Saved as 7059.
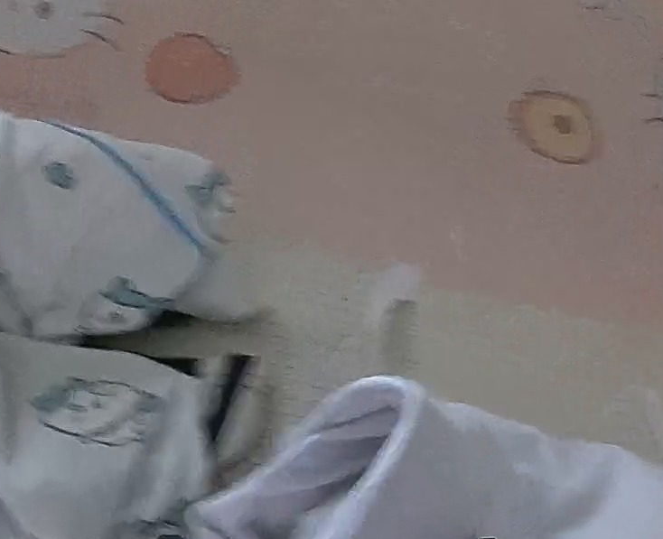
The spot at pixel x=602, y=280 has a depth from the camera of 32.2cm.
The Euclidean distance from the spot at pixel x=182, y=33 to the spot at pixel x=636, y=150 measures 35.4cm.
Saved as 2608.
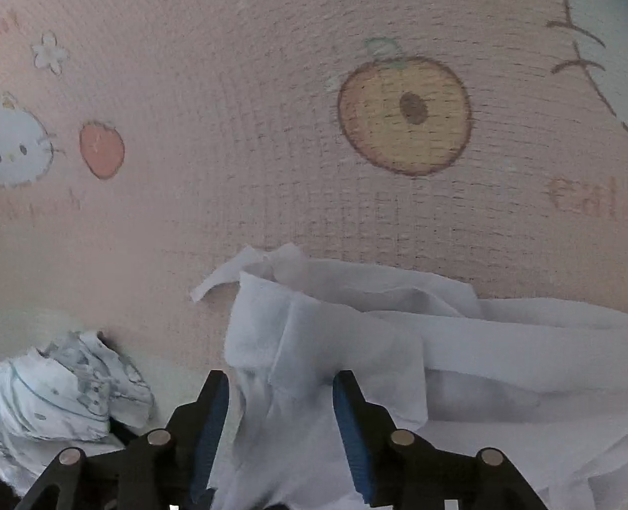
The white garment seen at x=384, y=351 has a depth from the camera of 11.9cm.
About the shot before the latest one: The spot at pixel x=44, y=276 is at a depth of 19.2cm.
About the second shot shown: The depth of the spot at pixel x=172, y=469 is 5.6cm.
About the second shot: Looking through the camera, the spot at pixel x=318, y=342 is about 10.8cm away.
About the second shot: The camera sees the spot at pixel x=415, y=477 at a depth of 5.5cm.
